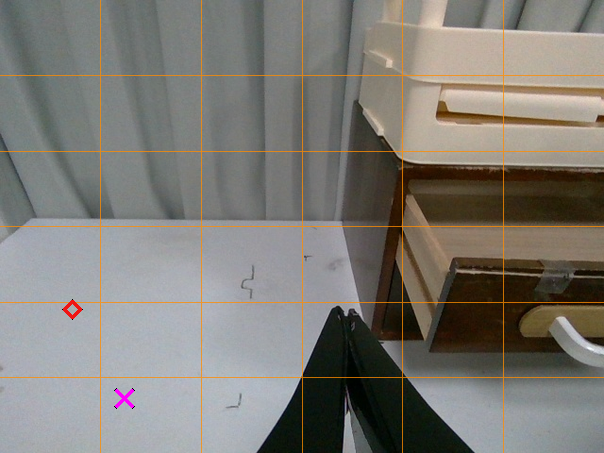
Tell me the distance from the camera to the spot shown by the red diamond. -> 0.48 metres
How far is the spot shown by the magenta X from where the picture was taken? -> 0.37 metres
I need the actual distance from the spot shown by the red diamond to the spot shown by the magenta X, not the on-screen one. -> 0.17 metres
